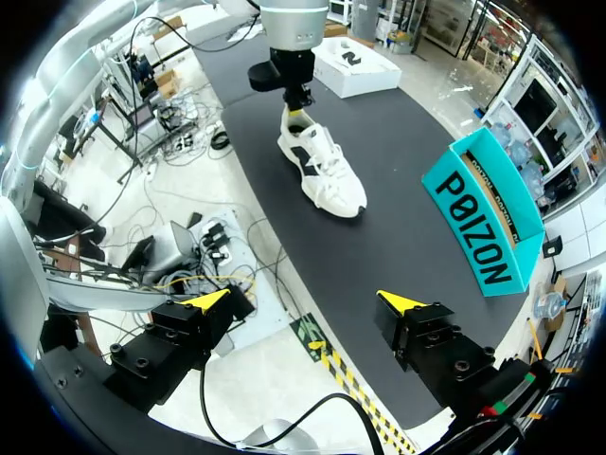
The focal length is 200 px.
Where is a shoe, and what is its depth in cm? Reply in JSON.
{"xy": [329, 180], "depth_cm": 40.9}
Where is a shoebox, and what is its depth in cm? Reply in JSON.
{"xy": [350, 68], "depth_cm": 64.2}
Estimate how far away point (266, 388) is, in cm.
93.6
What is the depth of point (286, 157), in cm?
51.0
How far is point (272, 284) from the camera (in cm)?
114.4
